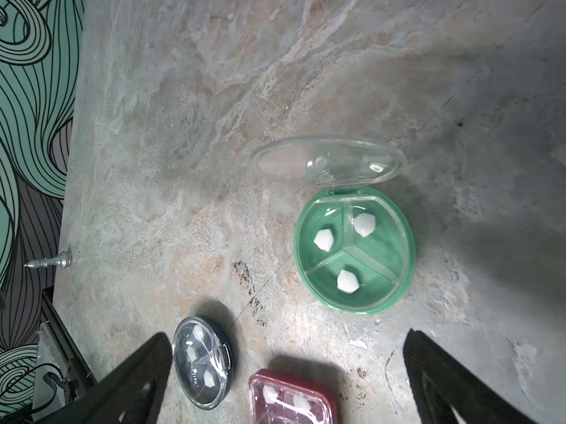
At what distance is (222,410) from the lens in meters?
0.23

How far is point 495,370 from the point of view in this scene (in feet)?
0.40

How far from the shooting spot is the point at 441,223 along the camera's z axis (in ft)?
0.44

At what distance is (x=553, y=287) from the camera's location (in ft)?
0.37

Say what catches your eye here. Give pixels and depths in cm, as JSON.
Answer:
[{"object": "green pillbox", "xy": [354, 249], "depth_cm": 15.5}]

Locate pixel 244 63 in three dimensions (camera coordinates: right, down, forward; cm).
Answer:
(-3.4, -12.5, 21.2)

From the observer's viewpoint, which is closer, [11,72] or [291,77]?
[291,77]

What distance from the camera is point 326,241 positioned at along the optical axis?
16.2cm

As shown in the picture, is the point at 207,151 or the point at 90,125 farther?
the point at 90,125

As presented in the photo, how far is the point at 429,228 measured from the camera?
137 mm

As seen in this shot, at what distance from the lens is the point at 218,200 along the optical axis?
8.97 inches

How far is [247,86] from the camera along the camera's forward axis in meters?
0.21

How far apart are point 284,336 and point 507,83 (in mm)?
199

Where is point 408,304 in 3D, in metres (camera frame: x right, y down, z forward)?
(0.074, 0.051, 0.142)

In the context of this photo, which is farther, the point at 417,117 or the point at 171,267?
the point at 171,267

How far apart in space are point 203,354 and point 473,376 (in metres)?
0.21

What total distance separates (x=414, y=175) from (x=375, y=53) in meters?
0.08

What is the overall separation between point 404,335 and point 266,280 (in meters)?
0.10
